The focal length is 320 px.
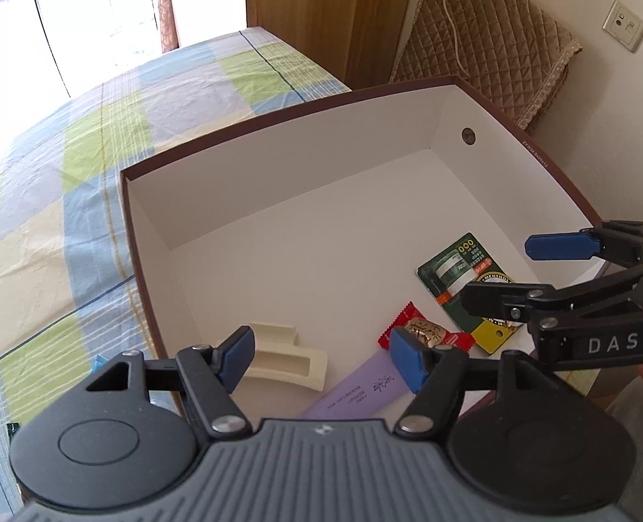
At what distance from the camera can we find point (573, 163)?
560 mm

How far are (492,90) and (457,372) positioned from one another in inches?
29.33

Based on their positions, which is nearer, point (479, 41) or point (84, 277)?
point (84, 277)

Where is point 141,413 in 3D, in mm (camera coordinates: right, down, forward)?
(-41, 35, 58)

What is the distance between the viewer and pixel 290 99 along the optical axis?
41.7 centimetres

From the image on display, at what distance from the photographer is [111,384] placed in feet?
0.241

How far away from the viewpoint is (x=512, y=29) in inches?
18.08

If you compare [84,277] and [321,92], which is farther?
[321,92]

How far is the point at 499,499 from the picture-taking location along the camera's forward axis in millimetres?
37

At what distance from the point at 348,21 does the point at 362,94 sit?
619 millimetres

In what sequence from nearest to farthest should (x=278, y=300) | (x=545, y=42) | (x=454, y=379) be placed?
(x=454, y=379) < (x=278, y=300) < (x=545, y=42)

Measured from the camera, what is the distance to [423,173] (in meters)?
0.358

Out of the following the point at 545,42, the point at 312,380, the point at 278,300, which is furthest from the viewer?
the point at 545,42

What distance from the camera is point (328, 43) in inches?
27.28

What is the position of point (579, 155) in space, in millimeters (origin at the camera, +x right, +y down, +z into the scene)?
(600, -242, 535)

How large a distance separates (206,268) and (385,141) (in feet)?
0.744

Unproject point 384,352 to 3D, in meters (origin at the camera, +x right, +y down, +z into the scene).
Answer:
(0.052, 0.077, 0.259)

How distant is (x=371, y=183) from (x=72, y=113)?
21.10 inches

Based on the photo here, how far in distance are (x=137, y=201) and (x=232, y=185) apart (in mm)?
85

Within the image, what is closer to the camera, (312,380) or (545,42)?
(312,380)

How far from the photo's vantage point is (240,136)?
22.9cm

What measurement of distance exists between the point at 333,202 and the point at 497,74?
569 mm

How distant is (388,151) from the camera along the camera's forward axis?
34.4 centimetres
